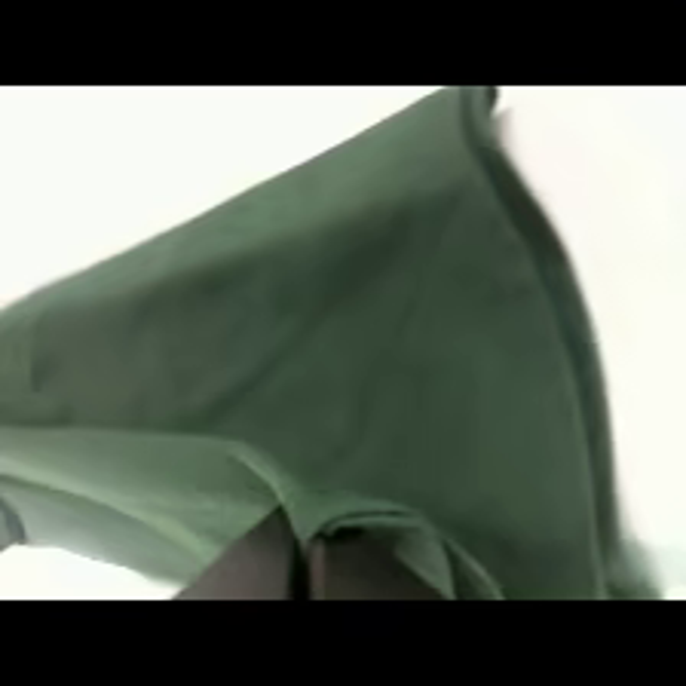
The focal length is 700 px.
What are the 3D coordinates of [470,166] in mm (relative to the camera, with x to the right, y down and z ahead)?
(52, -65, 211)

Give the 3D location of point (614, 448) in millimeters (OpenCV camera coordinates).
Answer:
(93, 20, 206)

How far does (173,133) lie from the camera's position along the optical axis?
304mm

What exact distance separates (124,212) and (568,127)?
22.4 centimetres

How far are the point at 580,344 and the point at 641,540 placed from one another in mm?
60

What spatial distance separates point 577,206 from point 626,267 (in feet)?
0.071

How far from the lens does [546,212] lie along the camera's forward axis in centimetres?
20.2

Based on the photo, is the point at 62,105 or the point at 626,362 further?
the point at 62,105

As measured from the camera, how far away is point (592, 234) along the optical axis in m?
0.195

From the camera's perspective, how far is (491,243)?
0.706ft

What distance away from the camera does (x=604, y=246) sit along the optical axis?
0.637 ft

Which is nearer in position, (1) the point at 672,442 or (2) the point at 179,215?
(1) the point at 672,442

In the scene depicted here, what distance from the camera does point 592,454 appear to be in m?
0.212

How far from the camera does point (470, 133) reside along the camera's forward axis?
0.209 metres

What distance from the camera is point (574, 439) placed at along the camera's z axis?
214 millimetres

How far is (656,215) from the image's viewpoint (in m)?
0.183

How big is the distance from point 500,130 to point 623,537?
12.6cm

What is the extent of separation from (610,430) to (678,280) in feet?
0.153

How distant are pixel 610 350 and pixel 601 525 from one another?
2.16 inches

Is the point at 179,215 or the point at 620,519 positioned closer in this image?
the point at 620,519

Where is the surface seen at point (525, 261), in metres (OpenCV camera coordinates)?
(0.068, -0.036, 0.210)
